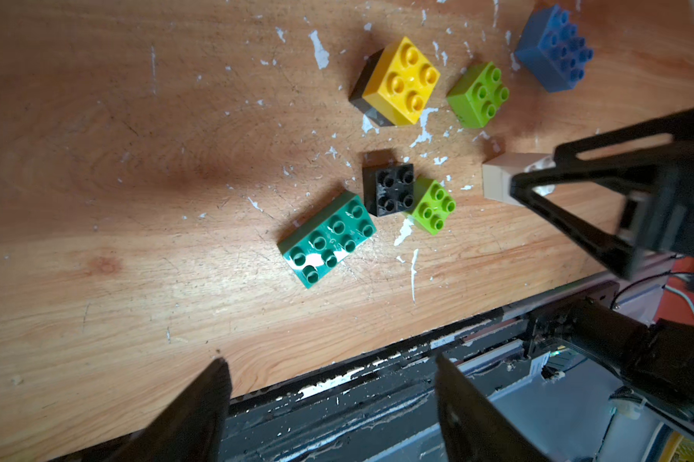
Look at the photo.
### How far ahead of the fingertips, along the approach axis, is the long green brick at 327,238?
9.2 centimeters

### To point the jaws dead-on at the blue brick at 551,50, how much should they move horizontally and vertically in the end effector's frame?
Right 18.2 centimeters / up 11.1 centimeters

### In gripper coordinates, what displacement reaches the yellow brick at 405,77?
Right 4.3 centimeters / up 9.1 centimeters / forward 10.4 centimeters

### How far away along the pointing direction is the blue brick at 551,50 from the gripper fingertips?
18.5 centimeters

